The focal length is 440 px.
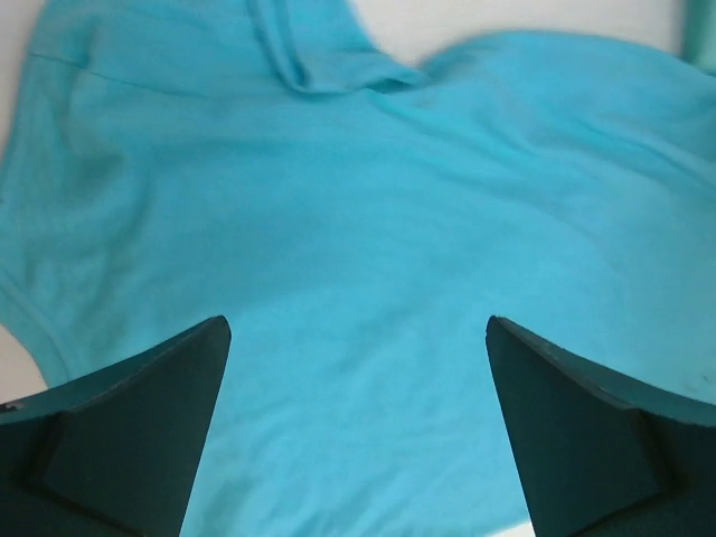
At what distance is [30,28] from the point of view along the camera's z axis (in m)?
0.221

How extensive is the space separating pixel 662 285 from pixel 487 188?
188 millimetres

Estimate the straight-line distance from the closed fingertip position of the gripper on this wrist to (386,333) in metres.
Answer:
0.171

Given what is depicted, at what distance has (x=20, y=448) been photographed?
0.061m

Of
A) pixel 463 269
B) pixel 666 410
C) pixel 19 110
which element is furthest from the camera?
pixel 463 269

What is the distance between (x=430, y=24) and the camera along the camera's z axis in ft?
0.910

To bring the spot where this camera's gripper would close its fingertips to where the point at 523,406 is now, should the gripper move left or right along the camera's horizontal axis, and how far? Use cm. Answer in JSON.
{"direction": "right", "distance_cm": 4.7}

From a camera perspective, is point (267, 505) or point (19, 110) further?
point (267, 505)

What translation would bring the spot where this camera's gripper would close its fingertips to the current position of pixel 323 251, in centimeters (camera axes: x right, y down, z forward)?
(-1.8, -3.5, 13.9)

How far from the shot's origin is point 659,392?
84 millimetres

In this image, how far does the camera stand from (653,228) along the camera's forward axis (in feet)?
1.144

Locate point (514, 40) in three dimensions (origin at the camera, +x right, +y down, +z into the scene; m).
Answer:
(0.109, -0.162, 0.293)

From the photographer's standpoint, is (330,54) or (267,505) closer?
(330,54)

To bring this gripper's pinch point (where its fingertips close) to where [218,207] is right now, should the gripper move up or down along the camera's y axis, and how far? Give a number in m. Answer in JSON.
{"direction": "up", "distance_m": 0.060}

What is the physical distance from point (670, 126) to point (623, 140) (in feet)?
0.150

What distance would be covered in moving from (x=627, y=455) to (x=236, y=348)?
254 mm

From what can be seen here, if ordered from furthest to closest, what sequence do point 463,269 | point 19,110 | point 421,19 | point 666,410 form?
point 463,269
point 421,19
point 19,110
point 666,410

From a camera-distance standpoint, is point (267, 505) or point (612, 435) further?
point (267, 505)

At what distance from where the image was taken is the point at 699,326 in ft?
1.264

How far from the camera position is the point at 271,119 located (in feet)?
0.852

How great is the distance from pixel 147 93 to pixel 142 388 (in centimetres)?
20.4

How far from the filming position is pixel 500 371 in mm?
135

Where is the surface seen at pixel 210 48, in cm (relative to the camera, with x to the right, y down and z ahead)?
(-7.9, -12.8, 24.2)

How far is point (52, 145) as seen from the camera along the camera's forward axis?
0.767 feet

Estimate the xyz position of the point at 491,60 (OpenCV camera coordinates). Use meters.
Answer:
(0.093, -0.146, 0.290)

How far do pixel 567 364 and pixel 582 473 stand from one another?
0.91 inches
